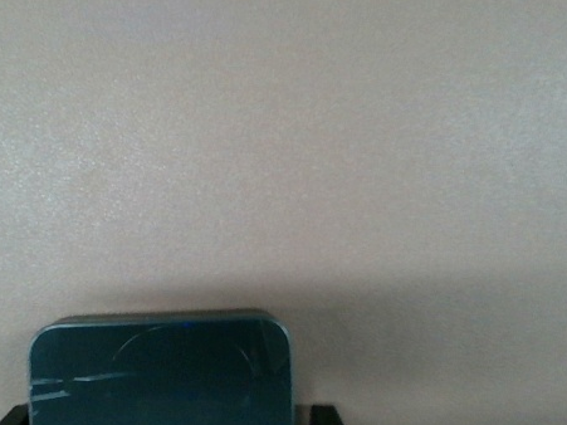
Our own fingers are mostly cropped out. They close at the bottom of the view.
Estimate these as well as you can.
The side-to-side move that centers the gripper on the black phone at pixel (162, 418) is 0.3 cm to the left.
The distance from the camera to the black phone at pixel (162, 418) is 13.5 cm.
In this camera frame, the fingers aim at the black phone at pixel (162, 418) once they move up.
